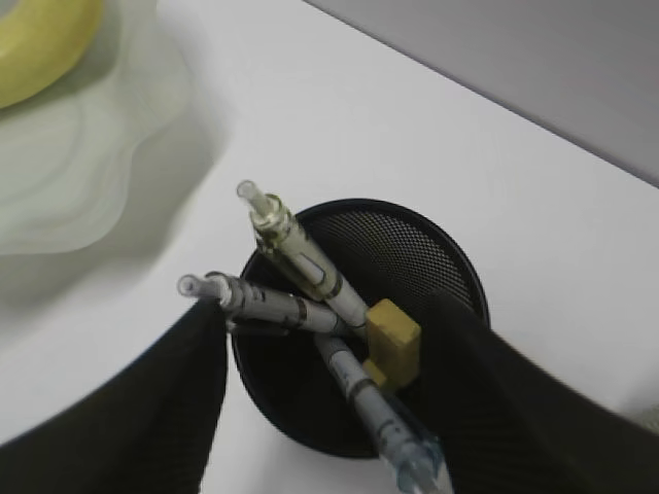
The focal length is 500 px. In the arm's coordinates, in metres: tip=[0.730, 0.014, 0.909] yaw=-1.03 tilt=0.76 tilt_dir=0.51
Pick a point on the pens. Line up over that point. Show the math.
Pens: at (298, 256)
Where the gripper would land: (318, 355)
Gap right in the image: about -0.007 m
Gap up in the image: about 0.027 m
Image right, in the arm's axes = (cos(yaw), sin(yaw)) = (cos(-1.03), sin(-1.03)) = (0.515, -0.857)
Image up, in the arm's axes = (-sin(yaw), cos(yaw)) = (0.857, 0.515)
Move = gap right * image right + gap up * image up = -0.007 * (0.515, -0.857) + 0.027 * (0.857, 0.515) = (0.020, 0.020) m
Goal = tip + move = (0.730, 0.014) + (0.020, 0.020) = (0.750, 0.034) m
Distance to move = sqrt(0.020^2 + 0.020^2) = 0.028 m
Lined up already (within 0.02 m)? 0.028 >= 0.02, so no
